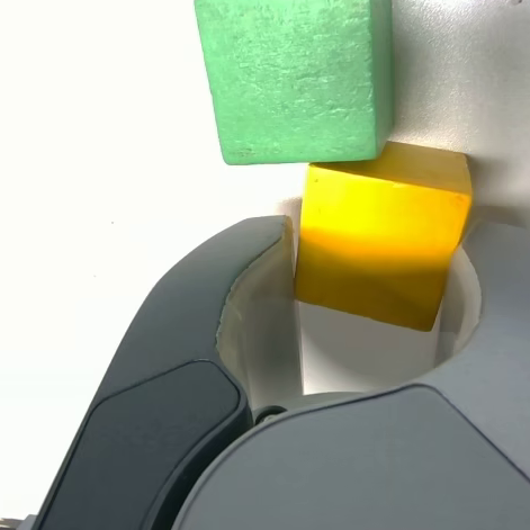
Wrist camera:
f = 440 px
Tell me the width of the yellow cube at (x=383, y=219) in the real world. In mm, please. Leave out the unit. 38
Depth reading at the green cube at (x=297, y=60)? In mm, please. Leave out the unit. 97
